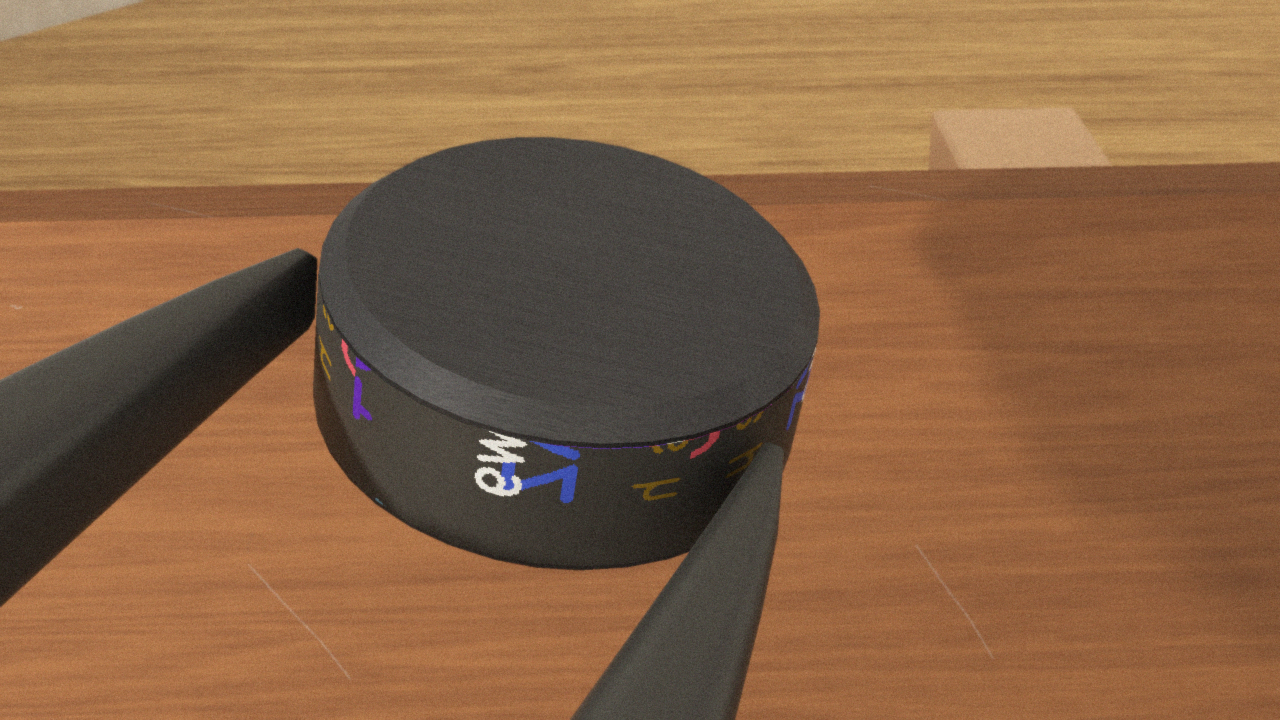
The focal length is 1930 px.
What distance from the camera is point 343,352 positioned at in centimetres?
30.9

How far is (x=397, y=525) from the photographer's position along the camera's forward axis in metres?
0.516

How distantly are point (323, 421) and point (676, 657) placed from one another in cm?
9.0

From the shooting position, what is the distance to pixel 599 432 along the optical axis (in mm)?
295

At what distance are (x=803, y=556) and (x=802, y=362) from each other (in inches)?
8.55

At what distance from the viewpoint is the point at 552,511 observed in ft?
0.994

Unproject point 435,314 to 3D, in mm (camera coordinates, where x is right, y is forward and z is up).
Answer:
(-33, 308, 7)

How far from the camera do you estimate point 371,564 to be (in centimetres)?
52.2

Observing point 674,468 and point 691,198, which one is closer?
point 674,468

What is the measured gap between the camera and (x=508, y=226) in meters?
0.330

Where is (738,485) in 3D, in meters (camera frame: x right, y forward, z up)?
(0.015, 0.299, -0.019)

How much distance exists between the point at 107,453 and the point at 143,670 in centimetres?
25.9

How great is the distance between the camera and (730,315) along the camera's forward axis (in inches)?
12.55

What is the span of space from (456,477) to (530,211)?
5.5cm

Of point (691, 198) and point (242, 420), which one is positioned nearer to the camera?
point (691, 198)

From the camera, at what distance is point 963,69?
3.753 metres

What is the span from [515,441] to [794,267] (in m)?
0.065

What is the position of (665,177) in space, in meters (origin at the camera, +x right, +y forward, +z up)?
(0.005, 0.349, 0.033)

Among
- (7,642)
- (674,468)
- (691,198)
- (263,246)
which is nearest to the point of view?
(674,468)

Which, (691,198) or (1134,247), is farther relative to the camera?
(1134,247)

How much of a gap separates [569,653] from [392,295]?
24.7 centimetres

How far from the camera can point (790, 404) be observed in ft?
1.044

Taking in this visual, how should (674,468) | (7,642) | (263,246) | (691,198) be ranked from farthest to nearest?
1. (7,642)
2. (263,246)
3. (691,198)
4. (674,468)
